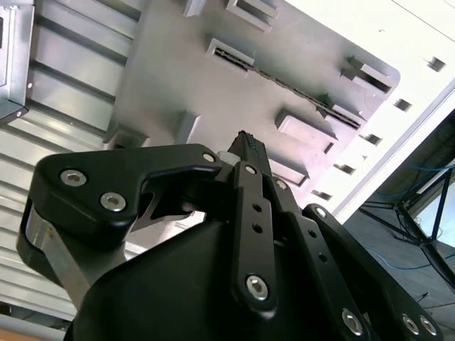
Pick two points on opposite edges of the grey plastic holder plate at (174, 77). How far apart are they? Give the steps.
True span ≈ 20.2 cm
Opposite edges: (135, 41), (361, 126)
Span in the image = √((361 − 135)² + (126 − 41)²) = 241 px
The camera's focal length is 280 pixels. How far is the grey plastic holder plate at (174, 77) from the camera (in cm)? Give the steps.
Depth = focal length × true span / span in the image = 280 × 20.2 / 241 = 23.5 cm
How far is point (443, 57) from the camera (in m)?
0.234
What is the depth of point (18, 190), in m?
0.328
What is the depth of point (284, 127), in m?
0.254
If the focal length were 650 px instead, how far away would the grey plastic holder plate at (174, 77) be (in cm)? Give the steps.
Depth = focal length × true span / span in the image = 650 × 20.2 / 241 = 54.5 cm
